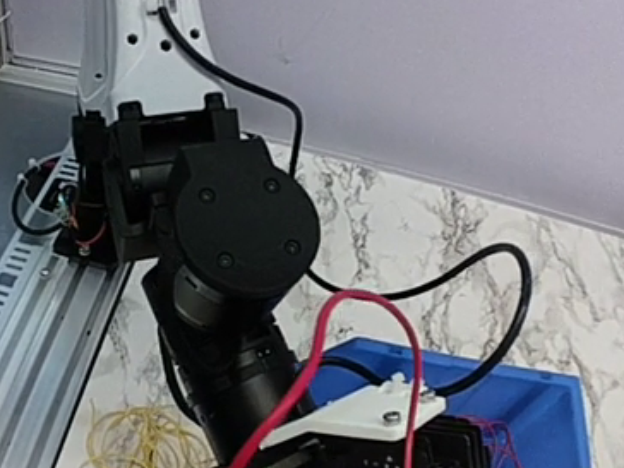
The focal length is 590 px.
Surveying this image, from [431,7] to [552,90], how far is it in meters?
0.200

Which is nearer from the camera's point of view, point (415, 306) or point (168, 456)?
point (168, 456)

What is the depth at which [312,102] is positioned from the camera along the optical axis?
0.772 meters

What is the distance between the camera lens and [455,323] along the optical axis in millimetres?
621

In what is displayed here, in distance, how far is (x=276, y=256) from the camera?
0.722 ft

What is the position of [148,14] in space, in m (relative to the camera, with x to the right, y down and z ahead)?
(-0.083, -0.114, 0.285)

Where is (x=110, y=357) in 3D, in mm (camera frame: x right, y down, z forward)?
(-176, 111, 497)

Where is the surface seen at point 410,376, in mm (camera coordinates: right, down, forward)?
(78, 110, 450)

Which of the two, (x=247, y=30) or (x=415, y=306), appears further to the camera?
(x=247, y=30)

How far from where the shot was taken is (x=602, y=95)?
2.337 feet

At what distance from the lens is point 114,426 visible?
45.6 cm

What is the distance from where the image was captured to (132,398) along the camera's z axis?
47.8 centimetres

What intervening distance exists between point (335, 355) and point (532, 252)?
0.396 meters

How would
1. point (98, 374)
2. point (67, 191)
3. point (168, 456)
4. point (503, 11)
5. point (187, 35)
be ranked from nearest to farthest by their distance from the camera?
point (187, 35)
point (168, 456)
point (98, 374)
point (67, 191)
point (503, 11)

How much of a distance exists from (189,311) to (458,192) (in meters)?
0.586

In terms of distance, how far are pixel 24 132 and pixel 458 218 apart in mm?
549

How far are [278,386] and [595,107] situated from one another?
0.656 m

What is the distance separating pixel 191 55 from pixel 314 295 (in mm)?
349

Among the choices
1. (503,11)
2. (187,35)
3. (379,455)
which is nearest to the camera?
(379,455)

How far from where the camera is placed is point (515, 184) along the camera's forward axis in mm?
837

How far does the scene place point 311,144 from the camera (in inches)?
32.41

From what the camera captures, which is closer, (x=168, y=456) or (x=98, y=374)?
(x=168, y=456)

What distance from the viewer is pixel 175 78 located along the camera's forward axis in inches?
11.57
